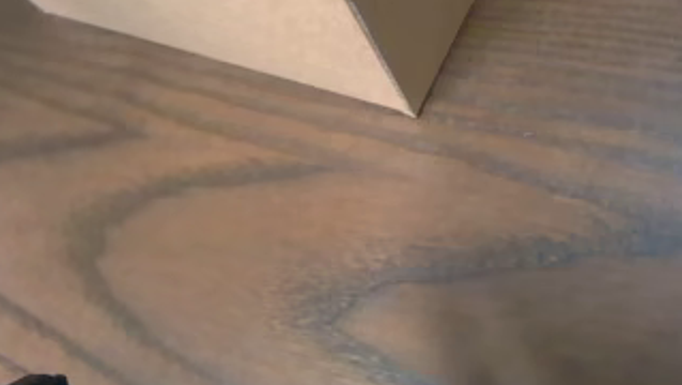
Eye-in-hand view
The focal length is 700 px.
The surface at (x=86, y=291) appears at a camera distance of 240 mm.
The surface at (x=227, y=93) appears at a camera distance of 254 mm.
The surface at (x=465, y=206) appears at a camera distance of 201 mm.
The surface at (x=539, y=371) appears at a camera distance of 175 mm.
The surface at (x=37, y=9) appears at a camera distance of 318 mm.
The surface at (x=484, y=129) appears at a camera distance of 209 mm.
